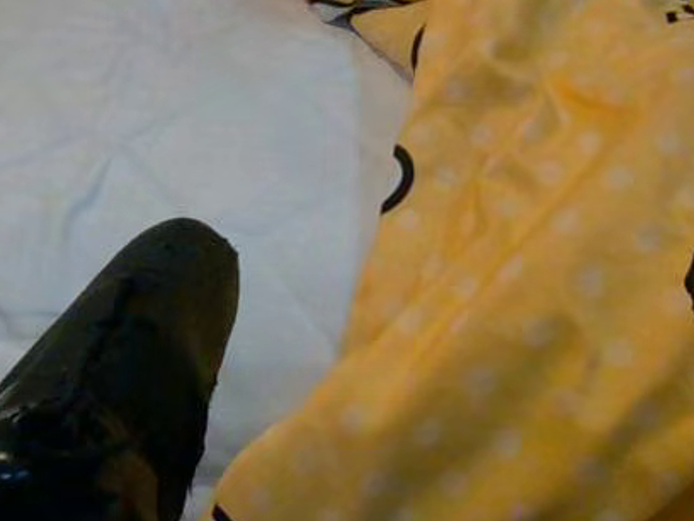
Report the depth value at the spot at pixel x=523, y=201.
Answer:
28.5cm.
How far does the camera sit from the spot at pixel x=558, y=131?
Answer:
29.9cm.
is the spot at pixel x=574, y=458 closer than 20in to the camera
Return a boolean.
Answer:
True
